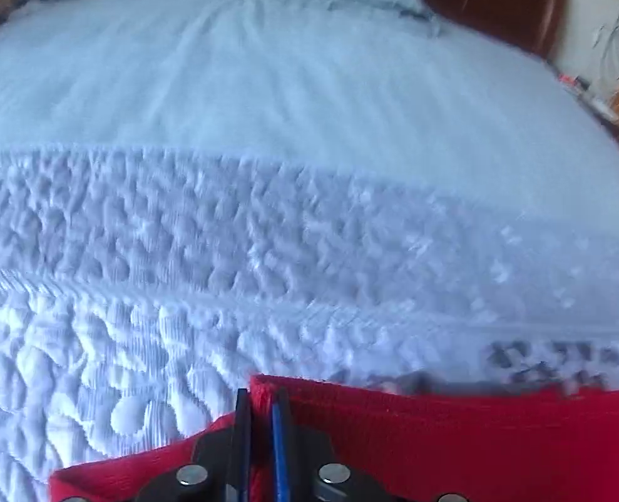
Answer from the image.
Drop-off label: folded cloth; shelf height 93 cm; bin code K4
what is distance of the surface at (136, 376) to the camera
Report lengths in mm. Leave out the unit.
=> 180
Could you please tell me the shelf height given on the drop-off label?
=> The shelf height on the label is 93 cm.
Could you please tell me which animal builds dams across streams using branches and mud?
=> The beaver
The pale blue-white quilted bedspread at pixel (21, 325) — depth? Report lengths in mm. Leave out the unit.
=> 174
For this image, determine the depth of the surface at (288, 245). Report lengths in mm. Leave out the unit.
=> 276
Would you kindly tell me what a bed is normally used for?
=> A bed is normally used for sleeping or resting.
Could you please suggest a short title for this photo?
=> Gripper Holding Fabric Over a Bed
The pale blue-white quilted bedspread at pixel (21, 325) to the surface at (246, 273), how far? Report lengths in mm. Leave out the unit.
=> 147
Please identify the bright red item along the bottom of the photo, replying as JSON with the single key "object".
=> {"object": "red cloth"}
